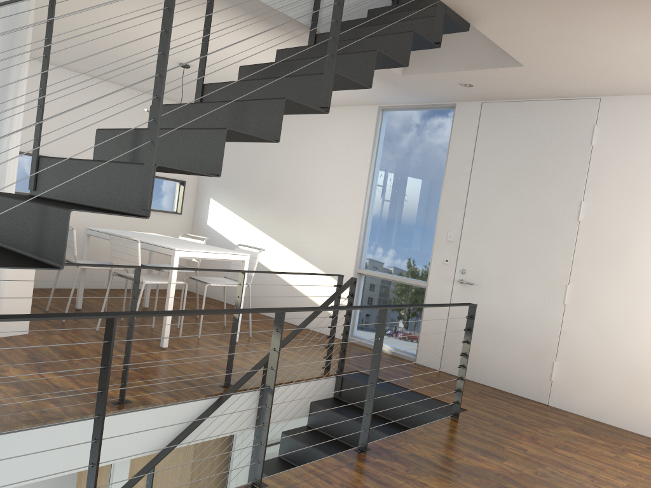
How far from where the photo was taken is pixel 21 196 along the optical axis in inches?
79.7

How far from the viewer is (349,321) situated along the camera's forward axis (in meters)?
3.99

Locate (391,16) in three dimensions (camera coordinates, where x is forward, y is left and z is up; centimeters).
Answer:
(329, -38, 141)

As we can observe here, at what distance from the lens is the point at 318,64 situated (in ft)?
8.67

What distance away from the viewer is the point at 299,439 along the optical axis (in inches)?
143

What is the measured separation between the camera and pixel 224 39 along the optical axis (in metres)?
3.83

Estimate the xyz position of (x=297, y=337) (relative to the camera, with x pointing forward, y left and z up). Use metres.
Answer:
(5.13, 0.25, -0.71)

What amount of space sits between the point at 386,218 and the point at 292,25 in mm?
2170

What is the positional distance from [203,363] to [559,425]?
7.74 feet

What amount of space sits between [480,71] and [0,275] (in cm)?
313

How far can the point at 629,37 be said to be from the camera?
283 centimetres

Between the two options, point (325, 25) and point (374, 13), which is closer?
point (325, 25)

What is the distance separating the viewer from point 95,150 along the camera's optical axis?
8.17 ft

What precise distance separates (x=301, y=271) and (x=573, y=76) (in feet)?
10.1

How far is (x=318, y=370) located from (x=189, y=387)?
3.55 feet

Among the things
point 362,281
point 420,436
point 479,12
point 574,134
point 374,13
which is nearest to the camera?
point 479,12

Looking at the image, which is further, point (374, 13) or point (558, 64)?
point (374, 13)

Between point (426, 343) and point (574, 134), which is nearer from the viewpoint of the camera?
point (574, 134)

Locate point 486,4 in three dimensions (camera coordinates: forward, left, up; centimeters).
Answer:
(269, -77, 121)

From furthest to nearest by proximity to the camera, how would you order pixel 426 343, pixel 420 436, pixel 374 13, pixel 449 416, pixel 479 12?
pixel 426 343
pixel 374 13
pixel 449 416
pixel 420 436
pixel 479 12

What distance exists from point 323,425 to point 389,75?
254 cm

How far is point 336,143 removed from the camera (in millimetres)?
5461

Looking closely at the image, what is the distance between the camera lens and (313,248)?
5600 mm
